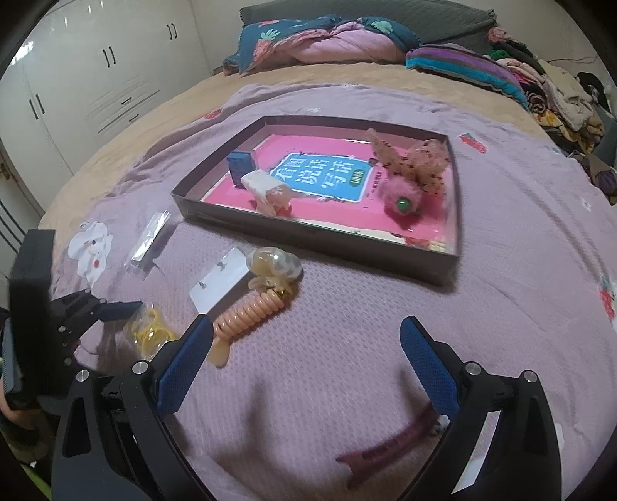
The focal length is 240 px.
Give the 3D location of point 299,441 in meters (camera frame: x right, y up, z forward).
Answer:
(-0.005, -0.126, 0.121)

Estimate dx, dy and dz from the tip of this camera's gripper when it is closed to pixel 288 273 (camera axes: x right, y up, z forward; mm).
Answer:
(-14, 21, 43)

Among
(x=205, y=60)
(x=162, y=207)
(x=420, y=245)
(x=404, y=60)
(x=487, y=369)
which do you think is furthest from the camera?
(x=205, y=60)

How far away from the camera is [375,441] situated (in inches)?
4.49

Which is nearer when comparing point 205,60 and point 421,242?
point 421,242

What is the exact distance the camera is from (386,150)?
206mm

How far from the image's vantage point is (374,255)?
179 mm

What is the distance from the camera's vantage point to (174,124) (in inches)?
24.26

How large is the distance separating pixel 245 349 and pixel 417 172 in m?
0.213

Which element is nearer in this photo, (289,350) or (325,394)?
(325,394)

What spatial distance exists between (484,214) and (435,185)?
7.3 centimetres

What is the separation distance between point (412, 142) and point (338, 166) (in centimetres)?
12.6

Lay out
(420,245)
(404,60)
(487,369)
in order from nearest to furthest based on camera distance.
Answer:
1. (487,369)
2. (420,245)
3. (404,60)

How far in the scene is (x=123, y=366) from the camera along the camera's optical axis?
0.158m

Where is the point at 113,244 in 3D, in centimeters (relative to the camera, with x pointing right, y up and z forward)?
(-29.1, 1.2, 27.0)

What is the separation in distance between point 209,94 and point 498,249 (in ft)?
3.740

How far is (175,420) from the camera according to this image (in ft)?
0.431

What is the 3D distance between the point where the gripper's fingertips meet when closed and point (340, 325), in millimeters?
48

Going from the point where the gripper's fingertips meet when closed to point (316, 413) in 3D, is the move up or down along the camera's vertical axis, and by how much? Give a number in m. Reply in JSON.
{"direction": "down", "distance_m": 0.071}

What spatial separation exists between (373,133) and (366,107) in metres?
0.283

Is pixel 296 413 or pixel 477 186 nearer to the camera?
pixel 296 413

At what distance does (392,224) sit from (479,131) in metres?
0.360

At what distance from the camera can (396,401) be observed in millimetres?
128

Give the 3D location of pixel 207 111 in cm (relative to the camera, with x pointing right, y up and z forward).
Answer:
(-31.4, 44.8, 60.7)

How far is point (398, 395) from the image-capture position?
130 millimetres

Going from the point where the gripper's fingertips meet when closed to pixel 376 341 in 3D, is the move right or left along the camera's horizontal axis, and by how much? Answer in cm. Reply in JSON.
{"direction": "right", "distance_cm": 4.9}

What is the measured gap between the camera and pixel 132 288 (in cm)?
21.5
